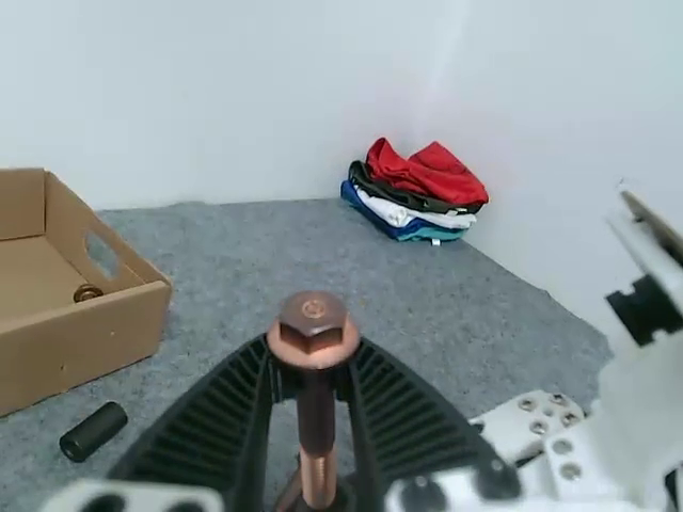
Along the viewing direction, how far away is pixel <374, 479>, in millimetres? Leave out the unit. 78
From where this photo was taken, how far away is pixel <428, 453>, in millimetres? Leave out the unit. 84
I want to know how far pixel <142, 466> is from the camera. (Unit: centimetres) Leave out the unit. 7.9
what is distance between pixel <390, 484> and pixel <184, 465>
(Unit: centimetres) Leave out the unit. 3.4
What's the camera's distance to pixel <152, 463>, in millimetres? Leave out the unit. 80
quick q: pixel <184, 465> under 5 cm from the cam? No
